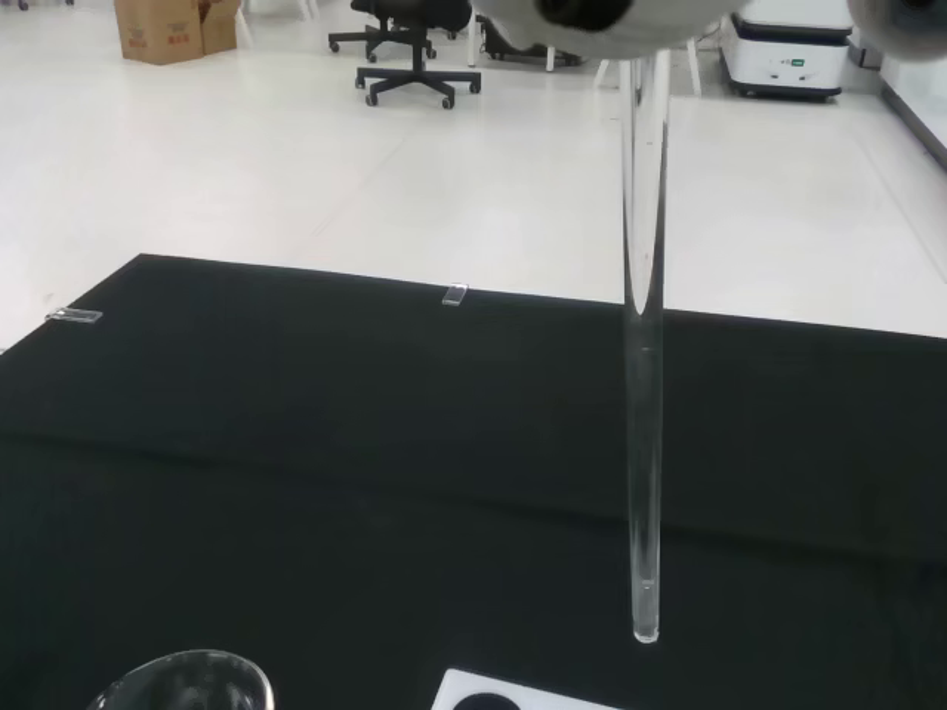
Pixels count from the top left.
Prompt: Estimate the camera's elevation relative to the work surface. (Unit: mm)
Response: 393 mm

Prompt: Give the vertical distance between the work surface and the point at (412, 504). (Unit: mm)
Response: 0 mm

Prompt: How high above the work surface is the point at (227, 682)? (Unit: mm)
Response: 88 mm

